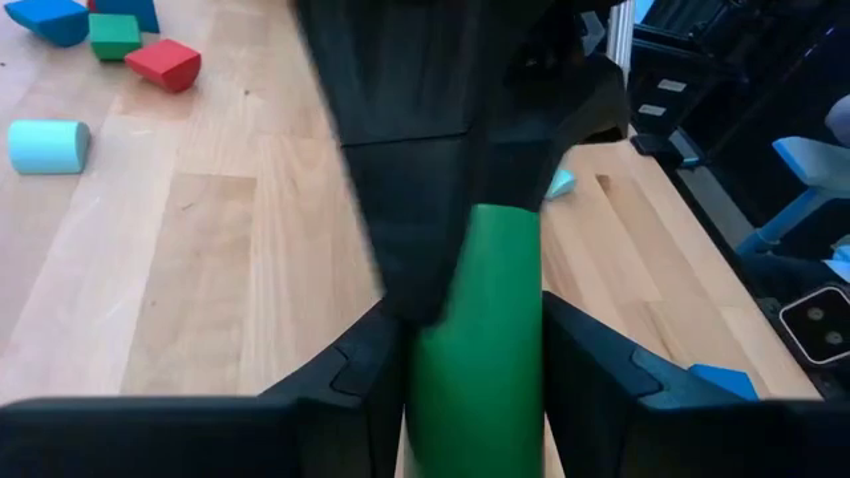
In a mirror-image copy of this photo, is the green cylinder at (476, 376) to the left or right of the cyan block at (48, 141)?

Left.

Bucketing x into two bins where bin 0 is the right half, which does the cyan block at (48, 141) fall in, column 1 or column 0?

Column 1.

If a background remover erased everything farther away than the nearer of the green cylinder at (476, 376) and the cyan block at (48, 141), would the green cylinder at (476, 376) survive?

Yes.

